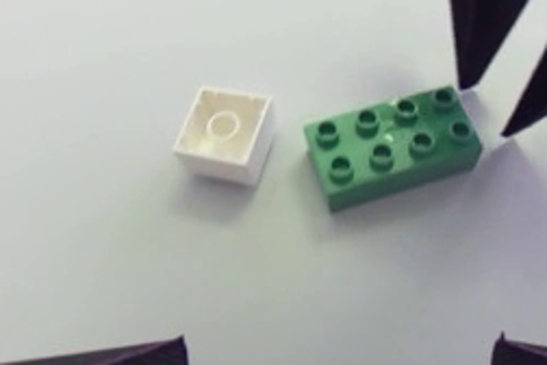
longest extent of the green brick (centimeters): 6.2
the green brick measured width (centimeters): 3.5
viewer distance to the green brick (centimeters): 18.2
